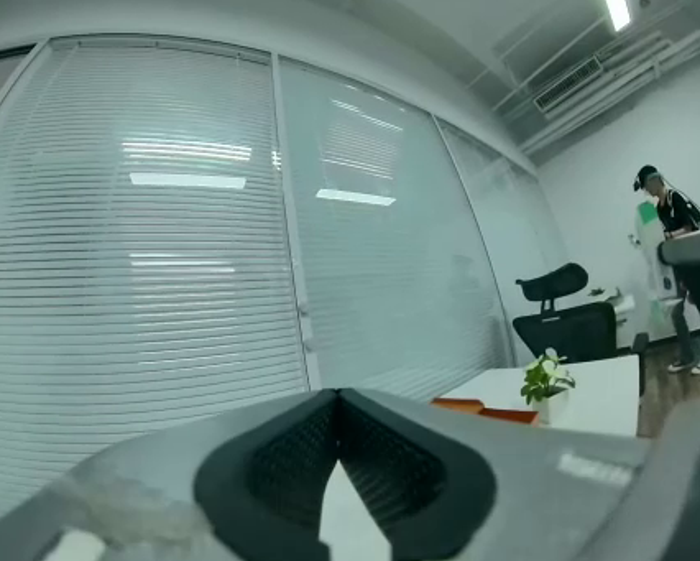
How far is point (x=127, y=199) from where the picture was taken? 48.9 centimeters.
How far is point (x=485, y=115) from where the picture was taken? 206.3 centimeters.
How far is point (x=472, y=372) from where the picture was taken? 98.4 centimeters.
